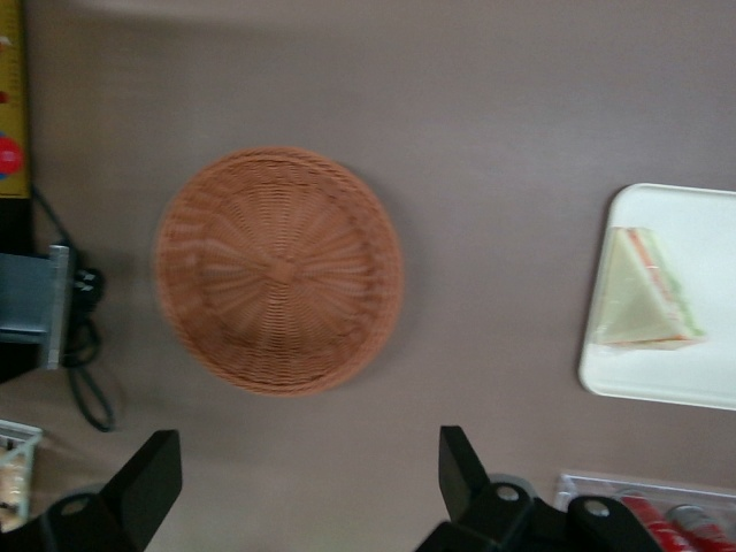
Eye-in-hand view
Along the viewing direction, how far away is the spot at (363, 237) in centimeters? 54
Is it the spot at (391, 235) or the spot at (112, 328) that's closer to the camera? spot at (391, 235)
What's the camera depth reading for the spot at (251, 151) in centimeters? 49
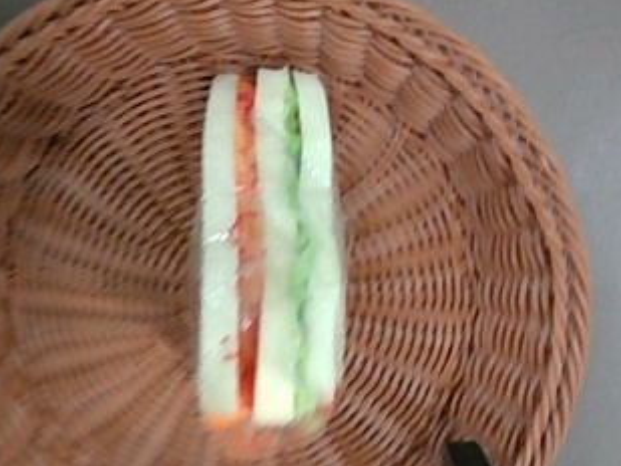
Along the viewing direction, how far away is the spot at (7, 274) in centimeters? 36
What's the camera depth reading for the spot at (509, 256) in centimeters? 33
